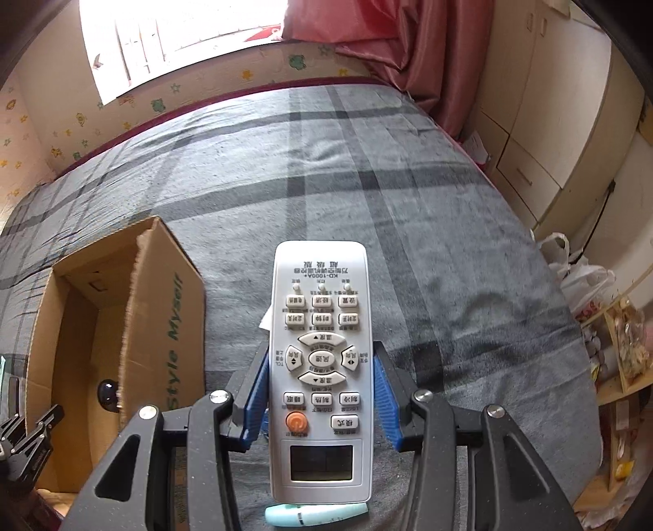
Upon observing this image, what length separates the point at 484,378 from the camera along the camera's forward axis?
0.20 m

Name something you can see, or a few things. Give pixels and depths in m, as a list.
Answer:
- box [163,310]: 0.177 m
- grey remote [321,367]: 0.102 m

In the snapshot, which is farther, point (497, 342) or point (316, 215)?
point (316, 215)

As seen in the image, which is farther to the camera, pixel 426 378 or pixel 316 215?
pixel 316 215

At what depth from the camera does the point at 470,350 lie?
22.2 cm

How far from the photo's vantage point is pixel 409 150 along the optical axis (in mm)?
421

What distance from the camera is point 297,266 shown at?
0.12 m

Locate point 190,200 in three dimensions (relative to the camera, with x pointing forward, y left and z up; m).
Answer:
(0.383, 0.233, 0.146)

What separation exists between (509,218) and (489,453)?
39.4cm

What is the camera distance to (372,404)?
0.320 ft

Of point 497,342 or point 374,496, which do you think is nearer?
point 374,496

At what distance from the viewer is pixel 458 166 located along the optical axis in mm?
385

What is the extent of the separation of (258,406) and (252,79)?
127.0cm

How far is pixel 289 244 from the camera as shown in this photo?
0.12 metres

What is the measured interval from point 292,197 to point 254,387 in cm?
32.5

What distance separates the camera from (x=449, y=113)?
89.0 cm

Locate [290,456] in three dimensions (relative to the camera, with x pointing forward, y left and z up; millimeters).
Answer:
(88, 14, -73)

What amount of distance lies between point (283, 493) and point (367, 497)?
0.04 metres
